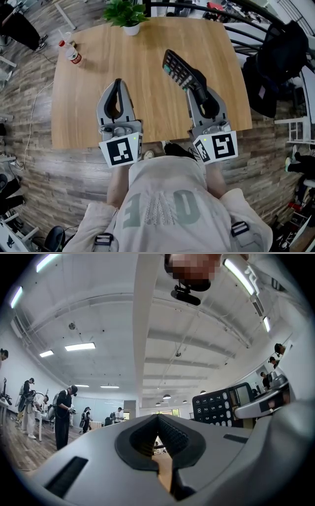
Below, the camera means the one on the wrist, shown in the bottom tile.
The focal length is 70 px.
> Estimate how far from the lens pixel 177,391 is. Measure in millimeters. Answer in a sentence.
Along the camera's viewing axis, pixel 177,391 is 7359 millimeters out.
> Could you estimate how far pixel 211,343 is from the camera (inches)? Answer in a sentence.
The camera is separated from pixel 211,343 by 116.4 inches.
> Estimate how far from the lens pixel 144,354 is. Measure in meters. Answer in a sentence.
The estimated depth of pixel 144,354 from the camera is 1.312 meters.
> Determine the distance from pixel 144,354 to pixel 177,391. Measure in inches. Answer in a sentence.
A straight line from pixel 144,354 to pixel 177,391 would be 262.5 inches long.
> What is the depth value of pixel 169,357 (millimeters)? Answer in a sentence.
In this image, the depth of pixel 169,357 is roughly 3866 millimeters.
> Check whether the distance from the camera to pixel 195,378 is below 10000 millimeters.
yes
